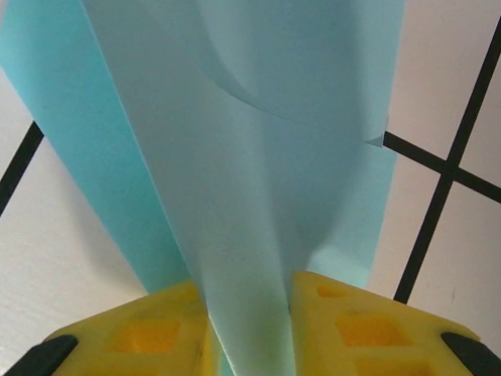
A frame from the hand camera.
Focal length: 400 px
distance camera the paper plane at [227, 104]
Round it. 10 cm.
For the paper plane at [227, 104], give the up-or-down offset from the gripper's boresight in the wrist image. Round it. 4 cm up.
